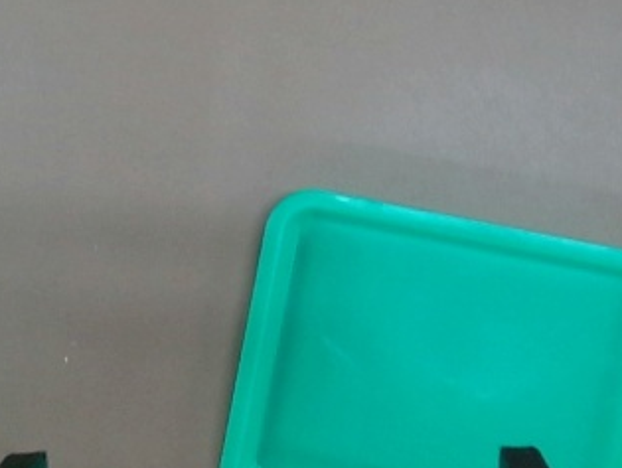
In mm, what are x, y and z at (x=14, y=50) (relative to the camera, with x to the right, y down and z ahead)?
(-247, -153, 631)

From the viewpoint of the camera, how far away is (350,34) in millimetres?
606

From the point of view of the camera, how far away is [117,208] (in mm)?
635

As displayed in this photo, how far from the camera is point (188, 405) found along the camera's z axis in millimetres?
644

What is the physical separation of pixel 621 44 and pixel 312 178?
266mm

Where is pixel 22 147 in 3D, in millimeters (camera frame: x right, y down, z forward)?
(-240, -73, 637)

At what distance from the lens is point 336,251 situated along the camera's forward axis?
622 millimetres

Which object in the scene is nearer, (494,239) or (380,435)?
(494,239)

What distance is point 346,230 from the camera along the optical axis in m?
0.62

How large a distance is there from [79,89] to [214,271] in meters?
0.19

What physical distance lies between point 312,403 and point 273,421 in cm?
3.6

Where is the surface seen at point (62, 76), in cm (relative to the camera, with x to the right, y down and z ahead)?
(-20.6, -13.1, 62.9)

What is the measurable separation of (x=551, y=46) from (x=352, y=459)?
369 millimetres

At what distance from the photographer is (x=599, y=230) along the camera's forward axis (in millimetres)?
602

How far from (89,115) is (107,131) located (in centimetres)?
2.0

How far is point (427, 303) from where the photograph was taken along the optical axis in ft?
2.03

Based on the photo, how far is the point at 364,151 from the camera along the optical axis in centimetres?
61.3

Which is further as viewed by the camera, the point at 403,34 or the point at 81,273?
the point at 81,273

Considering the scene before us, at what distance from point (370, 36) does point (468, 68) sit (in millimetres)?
83

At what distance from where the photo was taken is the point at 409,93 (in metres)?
0.61
